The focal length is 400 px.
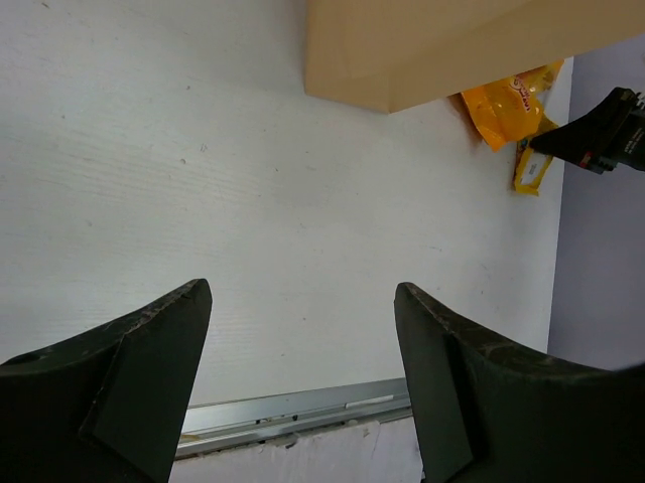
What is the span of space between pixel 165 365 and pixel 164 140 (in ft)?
0.730

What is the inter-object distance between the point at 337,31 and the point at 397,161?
0.164 metres

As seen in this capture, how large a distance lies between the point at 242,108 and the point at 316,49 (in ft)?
0.272

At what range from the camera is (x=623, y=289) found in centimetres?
65.0

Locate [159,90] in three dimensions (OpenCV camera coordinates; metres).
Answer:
(-0.112, -0.112, 0.284)

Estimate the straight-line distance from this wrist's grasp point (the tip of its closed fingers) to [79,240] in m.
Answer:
0.187

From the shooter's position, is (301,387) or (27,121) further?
(301,387)

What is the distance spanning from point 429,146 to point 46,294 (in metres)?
0.405

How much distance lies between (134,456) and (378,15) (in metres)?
0.292

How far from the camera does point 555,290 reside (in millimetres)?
719

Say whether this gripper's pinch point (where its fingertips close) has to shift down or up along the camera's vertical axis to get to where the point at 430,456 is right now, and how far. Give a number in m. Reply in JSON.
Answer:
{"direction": "down", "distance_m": 0.039}

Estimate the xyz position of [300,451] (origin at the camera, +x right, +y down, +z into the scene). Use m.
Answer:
(-0.013, 0.196, 0.373)

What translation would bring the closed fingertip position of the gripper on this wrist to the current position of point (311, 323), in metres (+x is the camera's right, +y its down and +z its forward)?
(0.003, 0.058, 0.227)

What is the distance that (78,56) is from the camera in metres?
0.253

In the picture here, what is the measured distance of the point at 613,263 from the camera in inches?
26.12

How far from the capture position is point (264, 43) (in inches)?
13.07

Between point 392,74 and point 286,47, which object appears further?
point 286,47

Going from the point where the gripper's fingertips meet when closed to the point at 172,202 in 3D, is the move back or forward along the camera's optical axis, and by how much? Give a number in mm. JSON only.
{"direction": "forward", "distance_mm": 145}

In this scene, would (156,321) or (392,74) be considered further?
(392,74)

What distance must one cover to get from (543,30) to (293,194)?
21.6 cm

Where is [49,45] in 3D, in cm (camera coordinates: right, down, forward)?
(-16.5, -12.5, 24.4)

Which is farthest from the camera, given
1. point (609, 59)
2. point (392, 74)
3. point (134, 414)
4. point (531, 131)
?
point (609, 59)

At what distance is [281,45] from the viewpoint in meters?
0.342

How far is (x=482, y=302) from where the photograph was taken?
1.813 ft

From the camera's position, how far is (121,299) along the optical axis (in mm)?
276

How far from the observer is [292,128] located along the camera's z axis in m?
0.353

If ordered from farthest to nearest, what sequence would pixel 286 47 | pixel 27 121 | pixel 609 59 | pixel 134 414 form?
pixel 609 59, pixel 286 47, pixel 27 121, pixel 134 414
